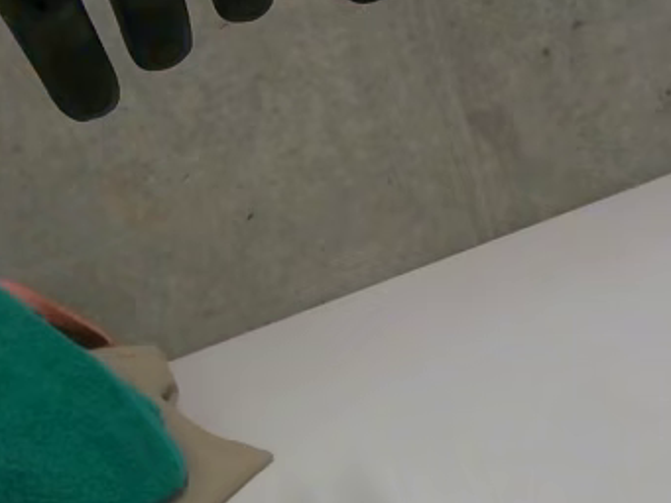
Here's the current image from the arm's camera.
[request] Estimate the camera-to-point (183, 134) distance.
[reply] I'd estimate 68.1 cm.
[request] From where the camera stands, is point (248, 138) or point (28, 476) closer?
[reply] Pretty sure it's point (28, 476).
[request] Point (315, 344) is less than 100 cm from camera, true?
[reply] yes
